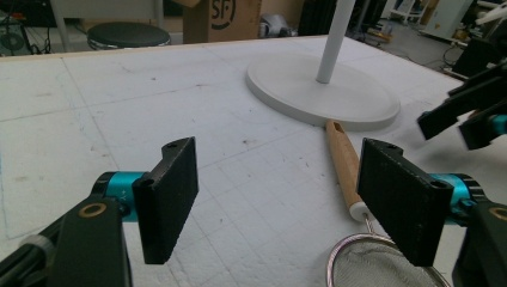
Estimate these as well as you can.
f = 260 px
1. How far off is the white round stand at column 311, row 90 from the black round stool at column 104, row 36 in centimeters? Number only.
96.7
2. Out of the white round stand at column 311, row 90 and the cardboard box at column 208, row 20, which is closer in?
white round stand
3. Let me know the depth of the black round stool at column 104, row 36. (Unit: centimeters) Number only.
97.4
